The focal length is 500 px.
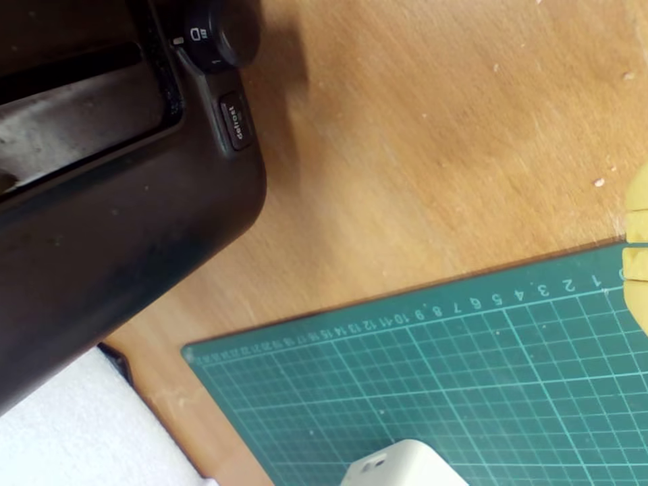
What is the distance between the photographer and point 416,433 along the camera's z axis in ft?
1.34

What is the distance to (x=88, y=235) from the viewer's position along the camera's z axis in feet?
0.70

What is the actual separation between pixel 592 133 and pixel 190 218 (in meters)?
0.21

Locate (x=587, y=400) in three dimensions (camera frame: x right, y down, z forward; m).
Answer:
(0.168, 0.100, 0.314)

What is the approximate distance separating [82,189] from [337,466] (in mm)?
385

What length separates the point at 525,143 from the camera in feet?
0.86

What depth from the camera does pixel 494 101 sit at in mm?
260

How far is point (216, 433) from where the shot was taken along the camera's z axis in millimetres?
581

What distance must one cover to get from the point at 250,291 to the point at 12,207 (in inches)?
10.11

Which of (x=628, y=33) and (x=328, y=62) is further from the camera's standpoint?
(x=328, y=62)

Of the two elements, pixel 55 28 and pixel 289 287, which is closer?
pixel 55 28

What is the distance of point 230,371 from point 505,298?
29.6 cm

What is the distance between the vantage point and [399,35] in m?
0.27

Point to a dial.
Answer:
(237, 34)

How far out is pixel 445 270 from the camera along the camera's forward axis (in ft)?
1.06

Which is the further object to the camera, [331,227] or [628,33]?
[331,227]

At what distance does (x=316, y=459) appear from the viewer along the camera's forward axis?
500mm

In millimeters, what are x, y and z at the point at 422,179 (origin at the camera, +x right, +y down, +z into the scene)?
(59, -39, 301)
